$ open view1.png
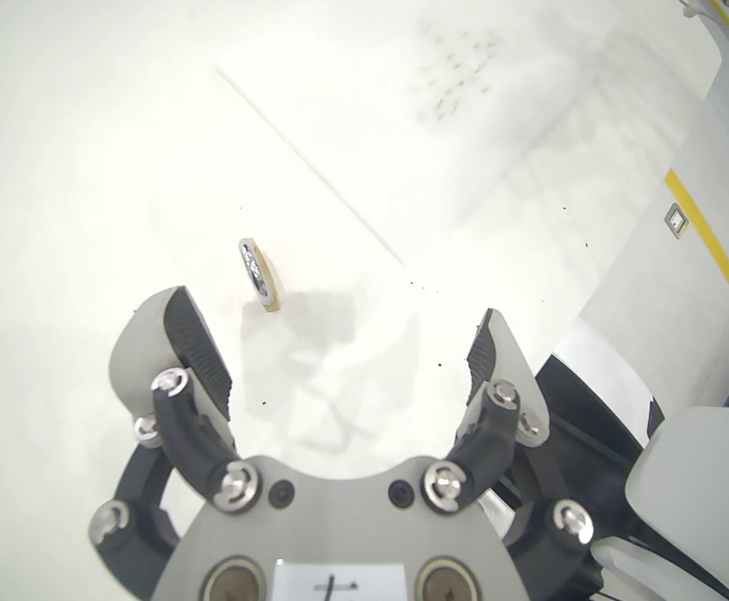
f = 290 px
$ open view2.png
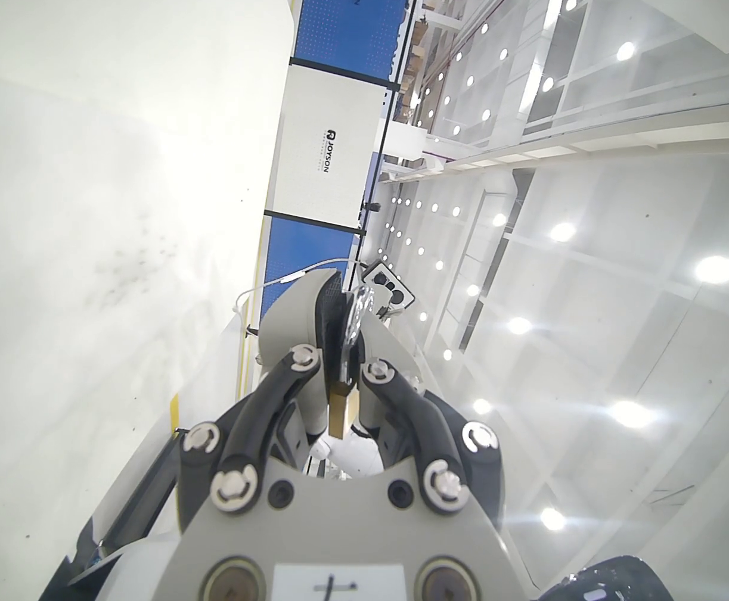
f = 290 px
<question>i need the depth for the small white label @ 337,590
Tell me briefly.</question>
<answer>Estimated at 1.8 inches.</answer>
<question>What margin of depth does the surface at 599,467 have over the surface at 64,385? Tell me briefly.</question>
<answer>by 100.0 inches</answer>
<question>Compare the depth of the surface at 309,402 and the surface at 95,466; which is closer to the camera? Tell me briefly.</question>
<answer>That would be the surface at 309,402.</answer>
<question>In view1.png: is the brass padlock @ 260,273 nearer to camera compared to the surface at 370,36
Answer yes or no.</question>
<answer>yes</answer>
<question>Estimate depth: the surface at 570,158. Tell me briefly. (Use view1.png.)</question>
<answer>Close to 10.2 inches.</answer>
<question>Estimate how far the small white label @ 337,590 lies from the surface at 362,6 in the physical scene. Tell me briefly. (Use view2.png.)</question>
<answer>I'd say 129.6 inches.</answer>
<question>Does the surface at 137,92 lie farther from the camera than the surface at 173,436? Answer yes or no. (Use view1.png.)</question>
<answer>yes</answer>
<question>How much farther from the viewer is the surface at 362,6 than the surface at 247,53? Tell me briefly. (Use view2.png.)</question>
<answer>73.3 inches.</answer>
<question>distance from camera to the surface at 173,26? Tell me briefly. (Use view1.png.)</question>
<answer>Around 7.0 inches.</answer>
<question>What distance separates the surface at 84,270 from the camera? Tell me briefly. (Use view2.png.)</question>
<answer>6.8 inches.</answer>
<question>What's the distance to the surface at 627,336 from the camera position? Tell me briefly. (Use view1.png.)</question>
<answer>Somewhere near 28.5 inches.</answer>
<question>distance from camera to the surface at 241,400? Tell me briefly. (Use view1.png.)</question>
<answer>That's 7.4 inches.</answer>
